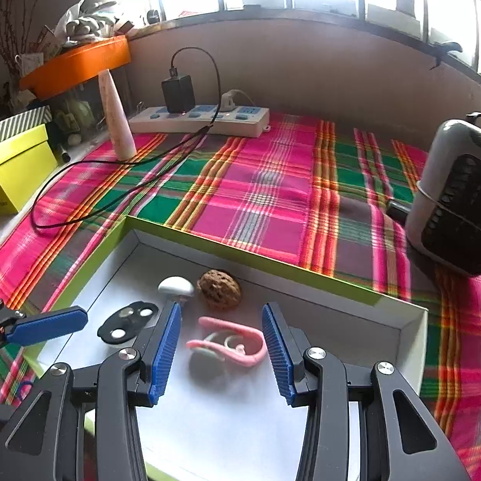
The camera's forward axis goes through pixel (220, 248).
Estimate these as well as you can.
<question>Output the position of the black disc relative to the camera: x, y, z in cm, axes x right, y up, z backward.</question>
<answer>(-6.0, -4.8, -14.3)</answer>
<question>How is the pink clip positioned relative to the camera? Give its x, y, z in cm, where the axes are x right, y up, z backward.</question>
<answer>(1.9, -6.1, -13.3)</answer>
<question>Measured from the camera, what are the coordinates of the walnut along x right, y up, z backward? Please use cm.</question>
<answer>(0.2, -2.8, -14.7)</answer>
